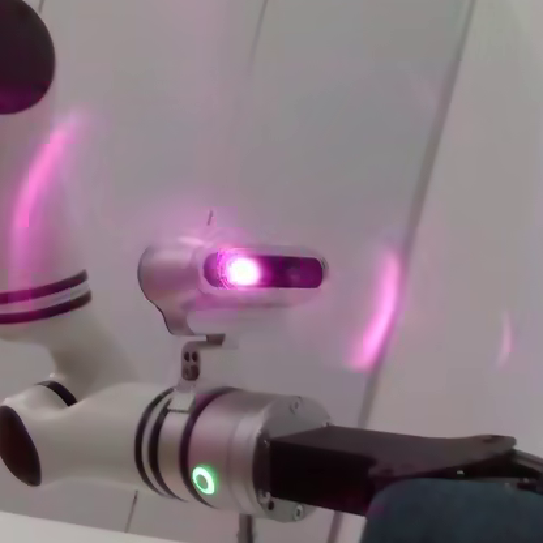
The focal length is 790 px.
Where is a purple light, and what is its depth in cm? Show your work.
Pixel: (242, 270)
Edges: (222, 271), (260, 271)
Size in the image = 260 - 222 = 38 px
Actual size ≈ 2.1 cm
Distance from the camera = focal length * actual size / size in the image = 790 * 2.1 / 38 = 43.7 cm
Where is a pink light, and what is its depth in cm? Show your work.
Pixel: (370, 347)
Edges: (362, 370), (398, 260)
Size in the image = sqrt((398 - 362)^2 + (370 - 260)^2) = 116 px
Actual size ≈ 21.8 cm
Distance from the camera = focal length * actual size / size in the image = 790 * 21.8 / 116 = 148.5 cm
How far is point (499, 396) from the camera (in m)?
1.02
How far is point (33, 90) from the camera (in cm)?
38.8
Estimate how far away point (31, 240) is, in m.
0.42
